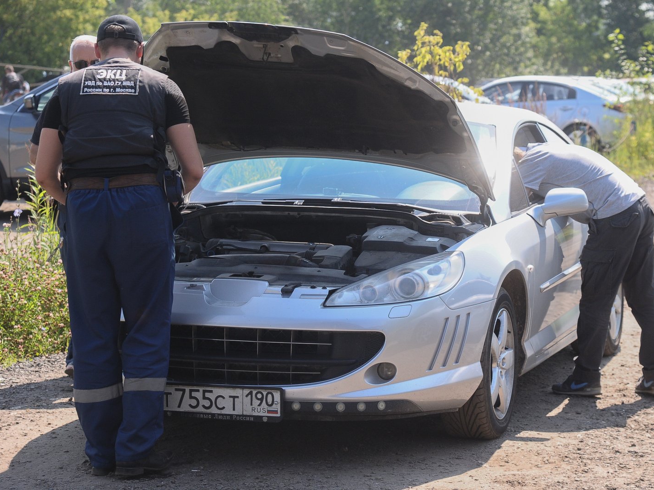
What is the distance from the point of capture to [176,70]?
4.43 meters

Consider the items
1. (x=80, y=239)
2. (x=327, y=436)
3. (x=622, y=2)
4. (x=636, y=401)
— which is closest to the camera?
(x=80, y=239)

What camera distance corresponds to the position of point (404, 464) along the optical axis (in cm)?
363

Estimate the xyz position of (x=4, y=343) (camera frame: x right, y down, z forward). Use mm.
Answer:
(-2074, 638, 5305)

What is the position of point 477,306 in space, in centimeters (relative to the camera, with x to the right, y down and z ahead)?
(67, 27, 364)

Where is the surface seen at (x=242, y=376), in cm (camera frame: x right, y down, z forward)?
(-36, 56, 353)

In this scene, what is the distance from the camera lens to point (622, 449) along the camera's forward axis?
12.8 feet

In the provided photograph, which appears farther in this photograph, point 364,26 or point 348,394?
point 364,26

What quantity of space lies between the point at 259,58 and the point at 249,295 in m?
1.40

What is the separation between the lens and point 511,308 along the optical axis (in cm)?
405

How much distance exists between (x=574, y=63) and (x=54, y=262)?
41306 millimetres

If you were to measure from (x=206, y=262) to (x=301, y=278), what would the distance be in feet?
1.84

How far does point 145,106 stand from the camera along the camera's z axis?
3.31m

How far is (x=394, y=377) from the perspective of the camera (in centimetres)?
345

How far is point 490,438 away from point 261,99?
2.24 m

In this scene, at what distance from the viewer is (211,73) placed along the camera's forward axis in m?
4.50

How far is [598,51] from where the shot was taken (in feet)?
137

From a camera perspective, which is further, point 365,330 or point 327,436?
point 327,436

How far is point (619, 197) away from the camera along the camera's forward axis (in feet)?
15.5

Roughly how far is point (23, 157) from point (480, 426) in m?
7.70

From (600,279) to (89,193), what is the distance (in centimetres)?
295

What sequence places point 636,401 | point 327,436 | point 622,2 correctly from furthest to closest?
point 622,2 > point 636,401 > point 327,436

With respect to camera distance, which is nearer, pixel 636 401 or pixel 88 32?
pixel 636 401
